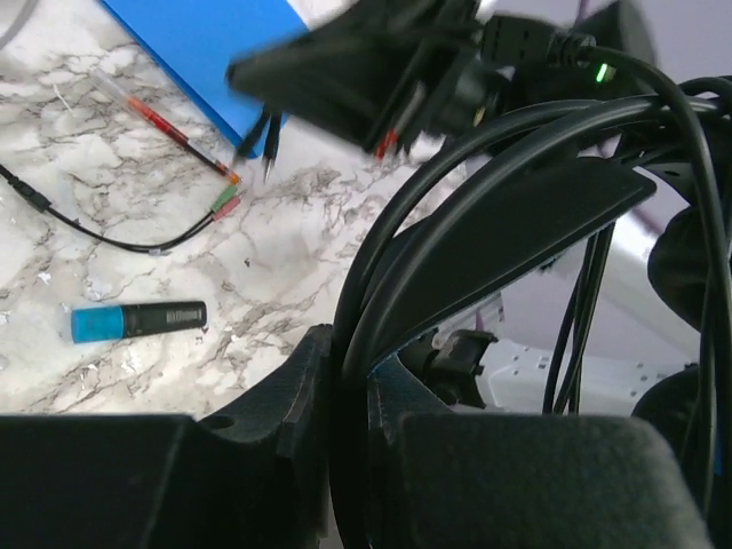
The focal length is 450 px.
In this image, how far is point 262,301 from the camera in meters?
0.467

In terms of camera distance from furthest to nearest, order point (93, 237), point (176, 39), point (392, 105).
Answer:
point (176, 39) → point (93, 237) → point (392, 105)

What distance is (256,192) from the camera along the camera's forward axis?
463mm

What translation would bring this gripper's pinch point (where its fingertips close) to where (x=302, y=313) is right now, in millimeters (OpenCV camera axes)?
(-69, 19, 357)

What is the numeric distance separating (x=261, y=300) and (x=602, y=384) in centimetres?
34.3

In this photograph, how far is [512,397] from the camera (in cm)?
47.6

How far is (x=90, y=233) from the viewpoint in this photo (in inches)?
13.48

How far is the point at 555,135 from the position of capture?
115 mm

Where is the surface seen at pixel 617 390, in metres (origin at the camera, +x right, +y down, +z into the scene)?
(0.227, 0.102, 0.409)

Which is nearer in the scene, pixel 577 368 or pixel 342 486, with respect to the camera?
pixel 342 486

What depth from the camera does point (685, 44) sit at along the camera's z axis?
0.557m

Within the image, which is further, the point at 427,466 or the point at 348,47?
the point at 348,47

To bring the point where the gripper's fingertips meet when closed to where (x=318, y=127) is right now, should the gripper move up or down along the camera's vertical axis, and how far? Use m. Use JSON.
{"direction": "up", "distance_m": 0.106}

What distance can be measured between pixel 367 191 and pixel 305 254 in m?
0.135

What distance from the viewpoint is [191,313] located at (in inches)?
15.61

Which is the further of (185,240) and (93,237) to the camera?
(185,240)

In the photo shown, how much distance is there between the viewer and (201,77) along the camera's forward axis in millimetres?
404

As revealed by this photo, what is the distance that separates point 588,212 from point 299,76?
17.9cm

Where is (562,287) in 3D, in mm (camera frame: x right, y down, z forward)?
(326, 13, 758)

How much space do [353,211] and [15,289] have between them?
356 mm

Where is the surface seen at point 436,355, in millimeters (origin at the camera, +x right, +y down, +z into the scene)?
(86, 97, 582)

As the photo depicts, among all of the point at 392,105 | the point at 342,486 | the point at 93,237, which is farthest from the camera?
the point at 93,237

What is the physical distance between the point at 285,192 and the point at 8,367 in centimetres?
28.7

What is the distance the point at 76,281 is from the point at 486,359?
402 mm

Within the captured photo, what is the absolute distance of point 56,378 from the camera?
0.333m

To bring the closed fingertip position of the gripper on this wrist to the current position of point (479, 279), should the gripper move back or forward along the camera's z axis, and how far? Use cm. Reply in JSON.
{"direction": "back", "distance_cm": 4.5}

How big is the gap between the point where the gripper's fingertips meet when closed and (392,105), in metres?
0.155
